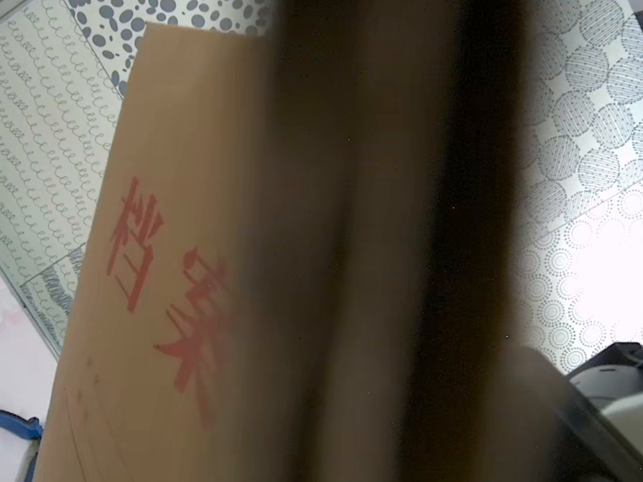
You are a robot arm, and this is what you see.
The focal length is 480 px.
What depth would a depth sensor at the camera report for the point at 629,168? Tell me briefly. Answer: Looks like 77.3 cm.
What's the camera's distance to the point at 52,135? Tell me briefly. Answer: The point at 52,135 sits about 67.8 cm away.
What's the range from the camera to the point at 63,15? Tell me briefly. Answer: About 64.4 cm from the camera.
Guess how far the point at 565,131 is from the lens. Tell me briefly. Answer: I'd estimate 74.9 cm.
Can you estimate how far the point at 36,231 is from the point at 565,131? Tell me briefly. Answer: It's about 80.9 cm.
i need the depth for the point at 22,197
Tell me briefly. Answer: 69.3 cm, roughly.
